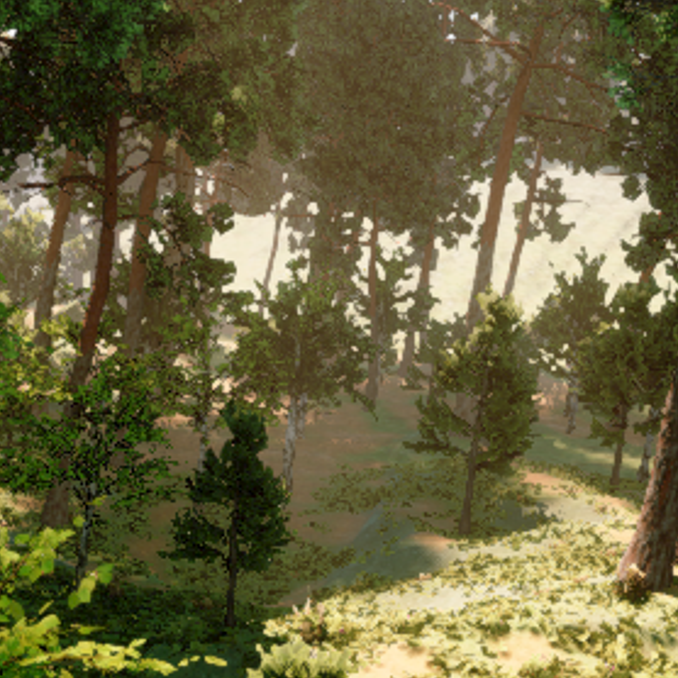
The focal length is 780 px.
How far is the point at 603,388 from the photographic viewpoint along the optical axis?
2976 cm

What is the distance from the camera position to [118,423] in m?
19.0

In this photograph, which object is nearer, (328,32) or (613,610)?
(613,610)

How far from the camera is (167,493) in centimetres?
1919

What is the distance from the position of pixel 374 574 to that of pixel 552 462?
62.5 ft

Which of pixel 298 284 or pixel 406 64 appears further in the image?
pixel 406 64

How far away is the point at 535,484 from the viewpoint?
31.4 metres

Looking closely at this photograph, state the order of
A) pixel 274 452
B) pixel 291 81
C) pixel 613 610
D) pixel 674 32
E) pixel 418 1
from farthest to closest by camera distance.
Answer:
pixel 418 1
pixel 274 452
pixel 291 81
pixel 674 32
pixel 613 610

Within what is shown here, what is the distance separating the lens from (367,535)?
91.6ft

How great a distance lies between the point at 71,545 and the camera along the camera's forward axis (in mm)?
25966

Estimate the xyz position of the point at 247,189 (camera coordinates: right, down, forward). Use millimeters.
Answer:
(-6555, -11258, 65346)

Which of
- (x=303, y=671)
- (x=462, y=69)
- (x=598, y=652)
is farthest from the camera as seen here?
(x=462, y=69)

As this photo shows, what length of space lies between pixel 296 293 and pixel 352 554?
1136 centimetres

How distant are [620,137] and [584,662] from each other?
3519 centimetres

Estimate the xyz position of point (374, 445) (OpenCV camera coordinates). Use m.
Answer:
(2.10, 5.93, 42.69)

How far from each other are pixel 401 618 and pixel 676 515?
600 cm

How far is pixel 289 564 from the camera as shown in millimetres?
27310

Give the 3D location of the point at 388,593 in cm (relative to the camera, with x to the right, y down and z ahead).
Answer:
(143, 718, 2123)

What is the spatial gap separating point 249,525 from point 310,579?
13.4 m

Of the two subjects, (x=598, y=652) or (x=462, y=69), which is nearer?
(x=598, y=652)

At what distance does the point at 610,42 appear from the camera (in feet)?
122

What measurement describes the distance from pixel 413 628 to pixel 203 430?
18.0m

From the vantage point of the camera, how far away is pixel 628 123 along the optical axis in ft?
134
